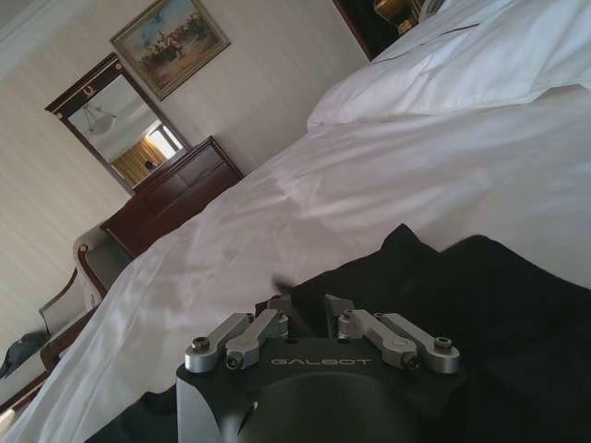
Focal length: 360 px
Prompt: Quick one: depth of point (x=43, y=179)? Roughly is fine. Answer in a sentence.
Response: The camera is 3.2 m from point (x=43, y=179).

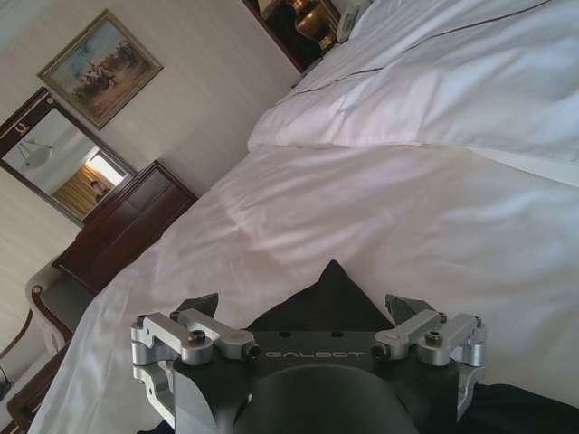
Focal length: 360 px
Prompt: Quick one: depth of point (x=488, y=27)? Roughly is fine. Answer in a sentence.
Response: The camera is 0.4 m from point (x=488, y=27).

